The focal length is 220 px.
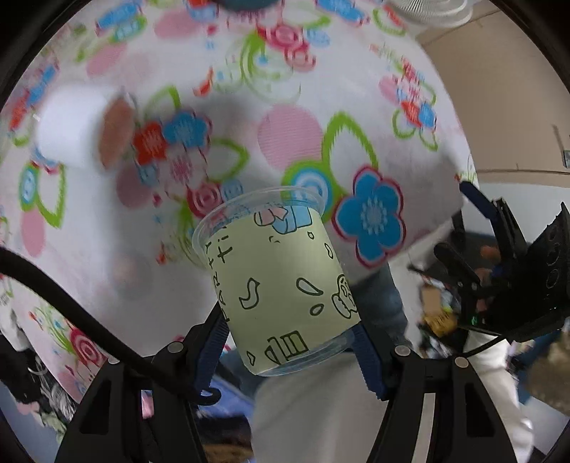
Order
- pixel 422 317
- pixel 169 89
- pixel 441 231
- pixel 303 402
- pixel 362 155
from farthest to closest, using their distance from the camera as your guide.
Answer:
pixel 422 317 > pixel 441 231 > pixel 303 402 > pixel 362 155 > pixel 169 89

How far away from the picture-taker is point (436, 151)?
202 mm

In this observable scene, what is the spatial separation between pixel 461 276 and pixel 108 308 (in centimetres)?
30.8

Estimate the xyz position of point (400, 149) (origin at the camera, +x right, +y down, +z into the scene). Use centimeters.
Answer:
(11.7, -10.2, 18.8)

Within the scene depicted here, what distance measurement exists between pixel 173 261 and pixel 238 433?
693mm

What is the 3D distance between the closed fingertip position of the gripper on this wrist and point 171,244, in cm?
10.0

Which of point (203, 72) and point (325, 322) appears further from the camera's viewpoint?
point (203, 72)

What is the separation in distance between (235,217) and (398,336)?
40.4cm

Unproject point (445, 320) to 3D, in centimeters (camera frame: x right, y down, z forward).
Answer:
(95.9, 43.7, 101.7)

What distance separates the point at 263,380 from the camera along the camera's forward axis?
34.7cm

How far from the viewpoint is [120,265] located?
5.69 inches

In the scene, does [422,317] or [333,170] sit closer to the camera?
[333,170]

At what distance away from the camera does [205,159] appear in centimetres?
14.9

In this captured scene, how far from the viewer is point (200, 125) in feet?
0.469

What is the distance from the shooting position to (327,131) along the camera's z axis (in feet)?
0.552

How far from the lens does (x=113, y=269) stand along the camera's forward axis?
0.143 meters

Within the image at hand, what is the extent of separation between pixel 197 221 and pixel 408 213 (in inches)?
7.92

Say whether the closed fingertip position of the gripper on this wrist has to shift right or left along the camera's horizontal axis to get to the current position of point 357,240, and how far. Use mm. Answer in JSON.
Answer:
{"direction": "right", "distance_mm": 64}

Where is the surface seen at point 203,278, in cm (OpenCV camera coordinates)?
(-6.6, 2.4, 16.5)

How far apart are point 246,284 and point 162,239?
0.359ft

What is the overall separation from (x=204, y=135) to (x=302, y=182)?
0.088m

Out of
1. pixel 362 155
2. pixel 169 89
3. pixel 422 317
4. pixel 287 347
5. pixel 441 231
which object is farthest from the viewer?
pixel 422 317

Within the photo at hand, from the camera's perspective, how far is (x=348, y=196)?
7.18 inches

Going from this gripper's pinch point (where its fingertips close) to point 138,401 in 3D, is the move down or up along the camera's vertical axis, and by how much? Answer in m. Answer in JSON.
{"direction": "down", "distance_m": 0.022}

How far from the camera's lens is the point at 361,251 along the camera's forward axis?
194 mm

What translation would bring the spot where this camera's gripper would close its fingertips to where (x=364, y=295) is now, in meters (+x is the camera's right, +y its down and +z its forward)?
(0.129, 0.044, 0.213)

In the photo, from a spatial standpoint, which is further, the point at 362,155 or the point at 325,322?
the point at 362,155
